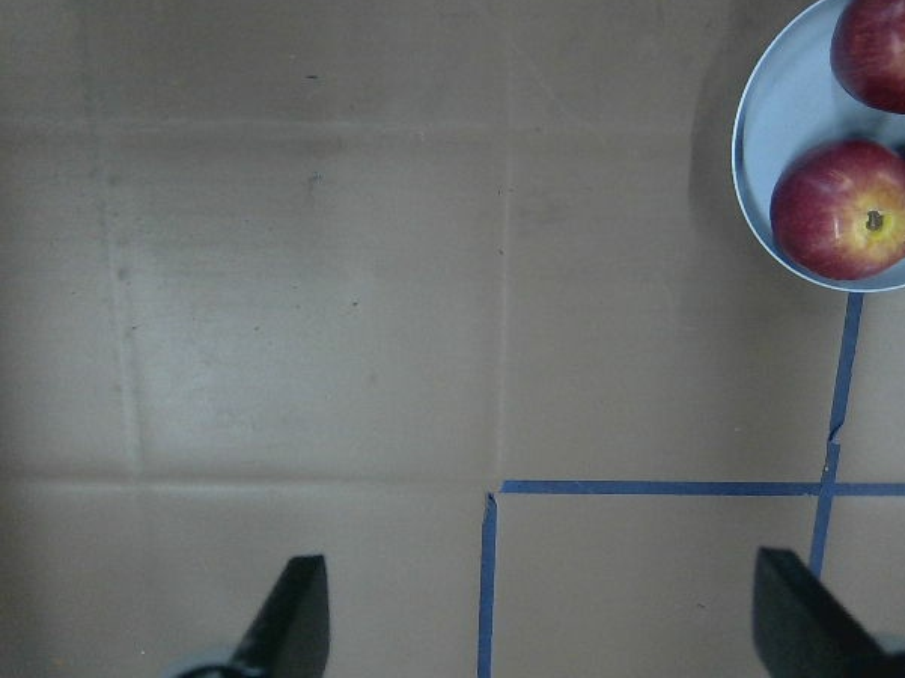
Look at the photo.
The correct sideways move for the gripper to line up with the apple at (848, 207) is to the right.
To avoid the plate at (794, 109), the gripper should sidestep left.
